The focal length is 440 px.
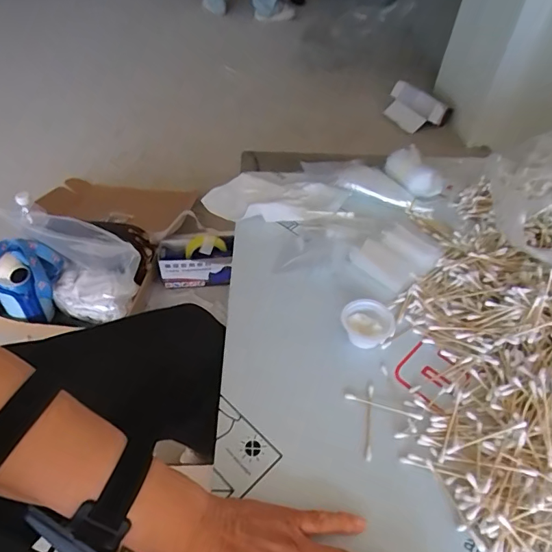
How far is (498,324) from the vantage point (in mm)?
452

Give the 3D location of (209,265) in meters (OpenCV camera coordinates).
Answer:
(-0.161, -0.026, 1.060)

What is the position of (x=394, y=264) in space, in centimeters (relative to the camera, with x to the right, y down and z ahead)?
(14.1, -1.3, 51.8)

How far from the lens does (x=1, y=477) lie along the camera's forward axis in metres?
0.264

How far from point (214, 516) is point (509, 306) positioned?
1.135ft

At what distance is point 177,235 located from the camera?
3.739 ft

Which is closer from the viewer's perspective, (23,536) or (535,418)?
(23,536)

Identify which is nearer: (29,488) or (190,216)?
(29,488)

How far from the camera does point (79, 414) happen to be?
30.3 centimetres

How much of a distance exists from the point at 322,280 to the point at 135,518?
0.311m

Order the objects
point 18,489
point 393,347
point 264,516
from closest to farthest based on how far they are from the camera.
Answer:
point 18,489 < point 264,516 < point 393,347

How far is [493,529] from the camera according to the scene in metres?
0.338

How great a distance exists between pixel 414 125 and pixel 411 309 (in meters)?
1.372

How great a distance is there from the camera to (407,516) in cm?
35.4

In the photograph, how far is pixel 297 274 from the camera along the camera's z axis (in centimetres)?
52.4

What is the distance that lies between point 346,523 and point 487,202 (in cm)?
44.5

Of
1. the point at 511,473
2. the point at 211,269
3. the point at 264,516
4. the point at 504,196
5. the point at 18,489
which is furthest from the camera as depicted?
the point at 211,269

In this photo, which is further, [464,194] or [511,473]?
[464,194]

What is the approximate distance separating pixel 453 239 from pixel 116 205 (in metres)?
1.104

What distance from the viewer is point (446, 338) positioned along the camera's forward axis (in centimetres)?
45.9

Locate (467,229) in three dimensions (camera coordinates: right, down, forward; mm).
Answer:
(247, -61, 563)

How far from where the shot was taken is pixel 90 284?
0.927 m

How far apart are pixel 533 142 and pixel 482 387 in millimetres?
392
